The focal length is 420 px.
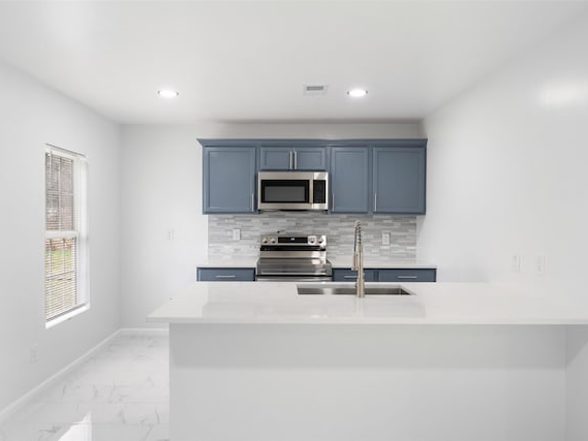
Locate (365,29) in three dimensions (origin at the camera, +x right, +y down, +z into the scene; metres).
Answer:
(0.39, -1.04, 2.26)

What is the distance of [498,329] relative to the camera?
2.18 m

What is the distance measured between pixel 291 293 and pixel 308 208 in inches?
74.7

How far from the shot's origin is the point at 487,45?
2501mm

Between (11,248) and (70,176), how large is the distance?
1.15 meters

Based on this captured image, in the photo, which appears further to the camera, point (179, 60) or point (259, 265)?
point (259, 265)

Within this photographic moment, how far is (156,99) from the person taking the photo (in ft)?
11.9

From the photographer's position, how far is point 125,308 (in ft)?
15.1

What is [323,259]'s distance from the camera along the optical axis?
4.49 m

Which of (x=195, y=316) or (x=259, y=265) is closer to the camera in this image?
(x=195, y=316)

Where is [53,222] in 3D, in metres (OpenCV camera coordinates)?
(-2.02, 0.02, 3.44)

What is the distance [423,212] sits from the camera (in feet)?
14.2

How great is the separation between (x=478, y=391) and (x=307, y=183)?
2572mm

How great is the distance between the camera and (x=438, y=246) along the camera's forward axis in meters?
3.95

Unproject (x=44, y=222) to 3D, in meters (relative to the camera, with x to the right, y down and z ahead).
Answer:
(-1.93, 0.02, 3.18)

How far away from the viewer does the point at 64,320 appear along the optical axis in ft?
11.3

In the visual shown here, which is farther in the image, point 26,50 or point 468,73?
point 468,73

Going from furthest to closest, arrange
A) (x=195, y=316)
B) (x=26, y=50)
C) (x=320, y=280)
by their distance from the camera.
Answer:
(x=320, y=280) > (x=26, y=50) > (x=195, y=316)

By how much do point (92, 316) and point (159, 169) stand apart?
168cm

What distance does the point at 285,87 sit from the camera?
3263 mm

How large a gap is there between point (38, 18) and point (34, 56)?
0.62 metres

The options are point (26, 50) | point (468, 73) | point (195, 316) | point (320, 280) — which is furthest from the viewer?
point (320, 280)

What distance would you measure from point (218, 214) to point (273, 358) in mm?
2473
